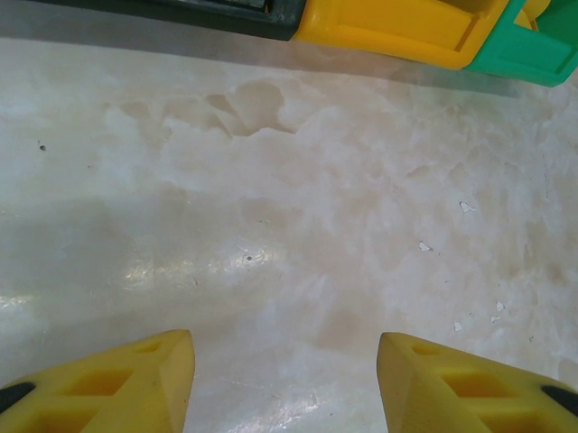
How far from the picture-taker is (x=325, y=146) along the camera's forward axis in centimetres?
18.7

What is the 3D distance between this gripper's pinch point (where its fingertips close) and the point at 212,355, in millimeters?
62

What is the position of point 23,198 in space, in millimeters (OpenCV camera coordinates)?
(-88, -7, 120)

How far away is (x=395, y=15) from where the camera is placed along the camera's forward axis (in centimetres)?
16.6

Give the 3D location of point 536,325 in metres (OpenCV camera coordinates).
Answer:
(0.188, 0.078, 0.261)

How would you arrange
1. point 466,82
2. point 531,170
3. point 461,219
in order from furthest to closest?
point 531,170 > point 466,82 > point 461,219

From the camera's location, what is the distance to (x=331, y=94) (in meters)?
0.19

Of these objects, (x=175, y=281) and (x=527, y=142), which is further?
(x=527, y=142)

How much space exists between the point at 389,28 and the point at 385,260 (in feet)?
0.39

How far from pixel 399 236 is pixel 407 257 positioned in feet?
0.04

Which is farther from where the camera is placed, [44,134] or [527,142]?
[527,142]

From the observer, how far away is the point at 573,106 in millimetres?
343

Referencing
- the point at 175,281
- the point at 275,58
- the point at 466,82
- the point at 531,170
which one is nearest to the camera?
the point at 175,281

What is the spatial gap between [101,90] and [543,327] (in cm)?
32.3

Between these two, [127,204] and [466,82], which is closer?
[127,204]

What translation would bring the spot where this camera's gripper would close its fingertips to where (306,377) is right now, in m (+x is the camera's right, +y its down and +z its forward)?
(0.010, 0.039, 0.069)

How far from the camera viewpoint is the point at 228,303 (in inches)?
5.91

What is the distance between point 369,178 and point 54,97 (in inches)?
5.96

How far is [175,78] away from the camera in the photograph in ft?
0.50

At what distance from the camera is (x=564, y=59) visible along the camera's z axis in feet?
0.83

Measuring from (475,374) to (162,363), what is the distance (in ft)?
0.21

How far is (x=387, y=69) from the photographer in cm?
22.0

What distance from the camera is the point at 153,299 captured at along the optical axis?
13.6cm

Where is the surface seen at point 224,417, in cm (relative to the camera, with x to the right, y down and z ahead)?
(-2.4, 8.0, 14.2)

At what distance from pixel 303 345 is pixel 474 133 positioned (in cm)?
19.9

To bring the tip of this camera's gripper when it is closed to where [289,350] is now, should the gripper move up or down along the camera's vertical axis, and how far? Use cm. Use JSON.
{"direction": "down", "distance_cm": 2.5}

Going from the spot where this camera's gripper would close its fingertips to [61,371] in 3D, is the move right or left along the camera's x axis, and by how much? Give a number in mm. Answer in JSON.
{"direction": "left", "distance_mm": 44}
